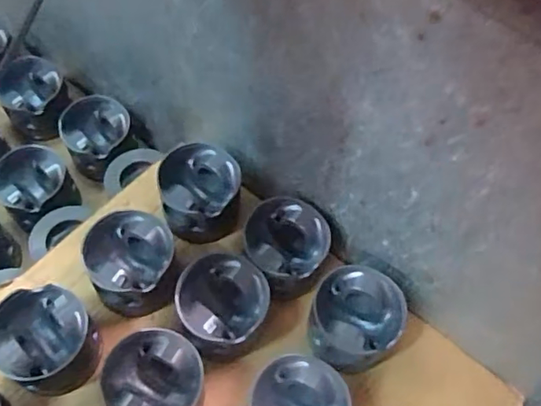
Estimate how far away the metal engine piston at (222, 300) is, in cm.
55.7
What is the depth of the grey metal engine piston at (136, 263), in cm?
57.4
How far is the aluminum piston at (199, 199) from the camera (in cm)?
62.6
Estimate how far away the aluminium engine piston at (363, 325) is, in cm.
55.8
